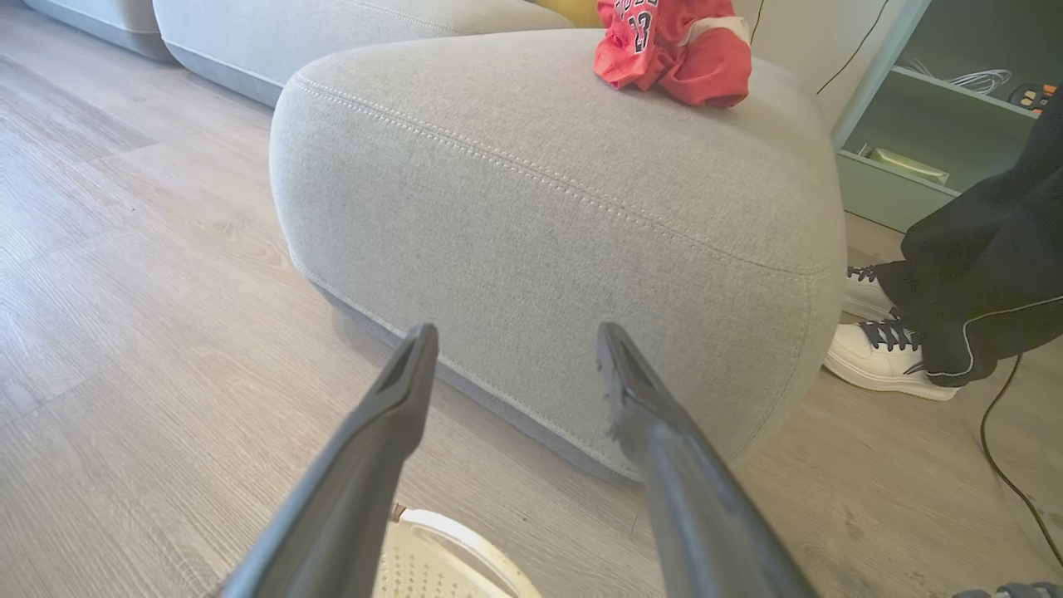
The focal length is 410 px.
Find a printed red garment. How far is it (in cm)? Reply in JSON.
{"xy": [664, 50], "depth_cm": 37.2}
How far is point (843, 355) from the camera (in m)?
0.681
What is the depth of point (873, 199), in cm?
129.9
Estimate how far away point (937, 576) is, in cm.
45.3
